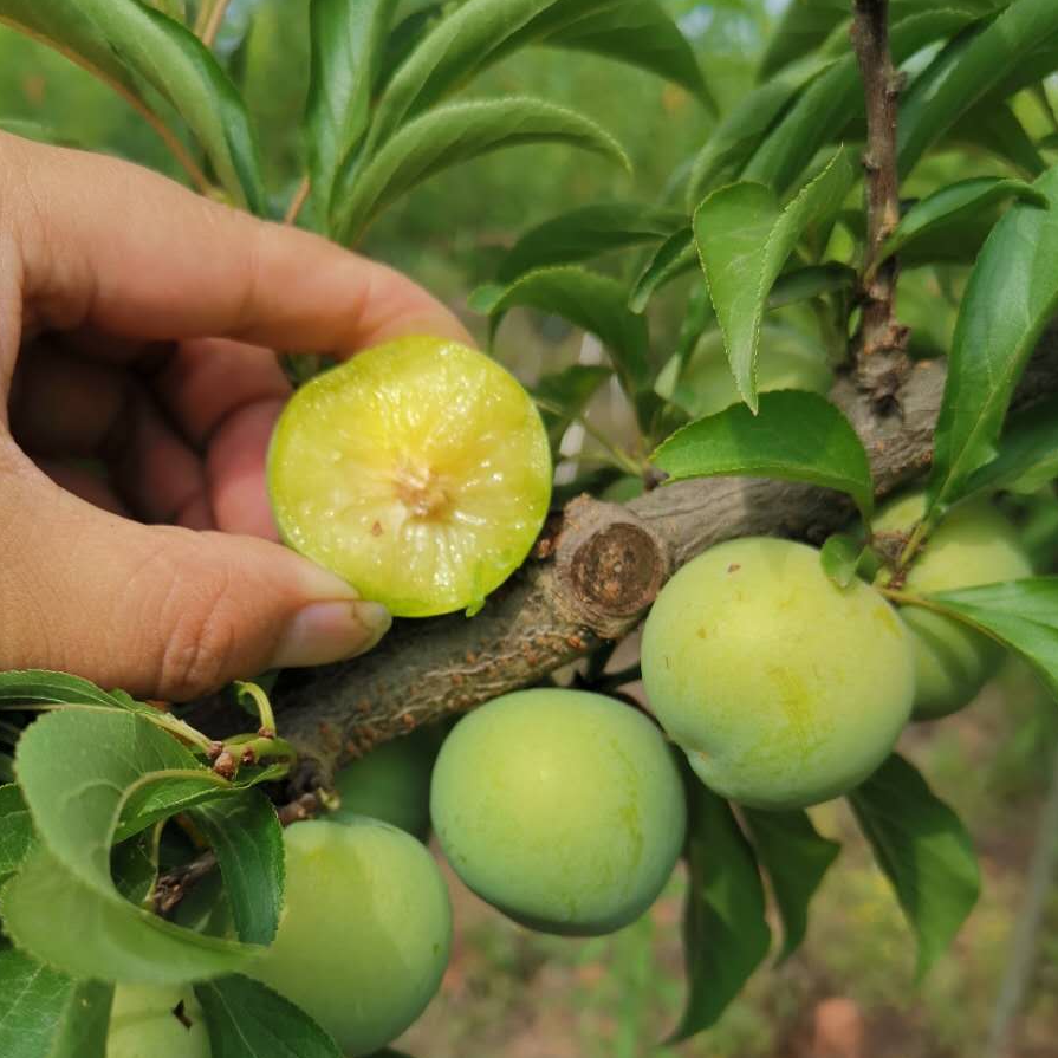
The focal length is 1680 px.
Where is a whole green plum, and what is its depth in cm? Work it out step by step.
Location: (778, 675)
Endpoints: (669, 583), (880, 764)
Span in pixels = √((880 − 669)² + (764 − 583)²) = 278 px
Actual span ≈ 4.5 cm
Depth = focal length × actual span ÷ span in pixels = 1680 × 4.5 ÷ 278 = 27.2 cm
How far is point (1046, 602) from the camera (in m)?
0.266
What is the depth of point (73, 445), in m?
0.391
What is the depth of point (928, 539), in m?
0.290
